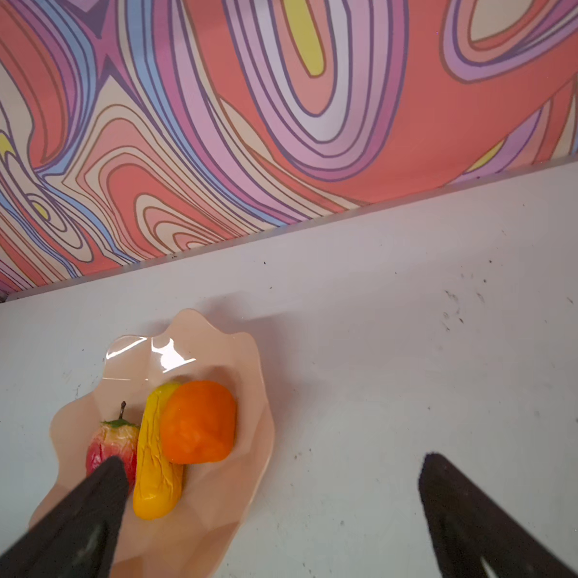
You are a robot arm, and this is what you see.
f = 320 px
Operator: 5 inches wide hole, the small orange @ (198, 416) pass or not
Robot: yep
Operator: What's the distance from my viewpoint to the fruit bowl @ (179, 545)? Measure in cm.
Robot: 27.9 centimeters
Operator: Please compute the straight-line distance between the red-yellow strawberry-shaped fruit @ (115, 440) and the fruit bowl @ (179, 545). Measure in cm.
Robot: 11.0 centimeters
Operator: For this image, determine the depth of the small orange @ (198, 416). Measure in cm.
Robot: 29.4 centimeters
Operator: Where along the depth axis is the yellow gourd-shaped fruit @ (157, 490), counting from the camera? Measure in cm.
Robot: 29.7 centimeters
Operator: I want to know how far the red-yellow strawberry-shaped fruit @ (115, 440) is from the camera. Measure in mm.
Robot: 324 millimeters
